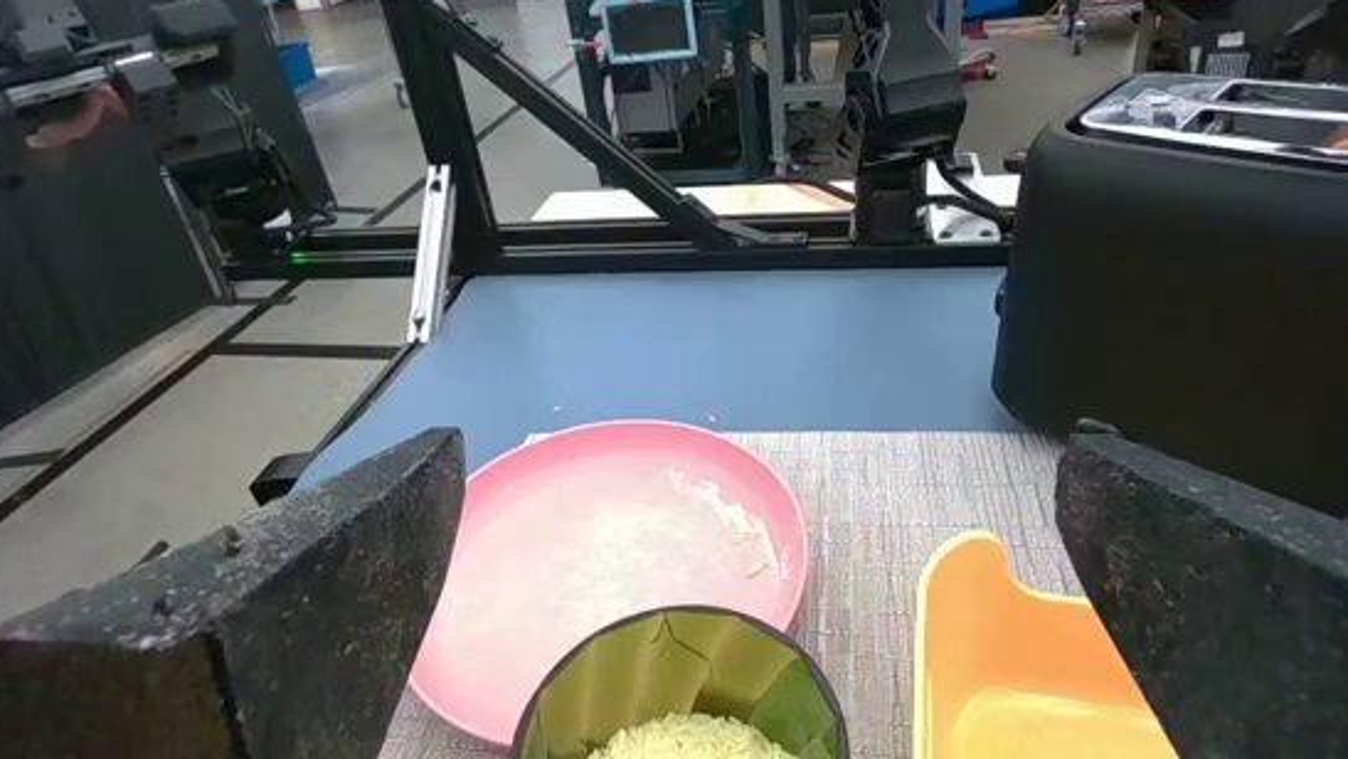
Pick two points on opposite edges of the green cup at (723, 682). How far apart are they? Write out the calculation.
True size ≈ 7.8 cm
Opposite edges: (543, 682), (826, 682)
Size in the image = 826 - 543 = 283 px
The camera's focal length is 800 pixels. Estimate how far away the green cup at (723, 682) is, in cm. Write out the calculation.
Distance = focal length · true size / size in the image = 800 · 7.8 / 283 = 22.0 cm
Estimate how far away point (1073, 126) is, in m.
0.363
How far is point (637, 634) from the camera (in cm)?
23.6
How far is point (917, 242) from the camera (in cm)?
60.7
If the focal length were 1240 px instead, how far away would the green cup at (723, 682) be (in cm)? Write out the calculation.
Distance = focal length · true size / size in the image = 1240 · 7.8 / 283 = 34.2 cm
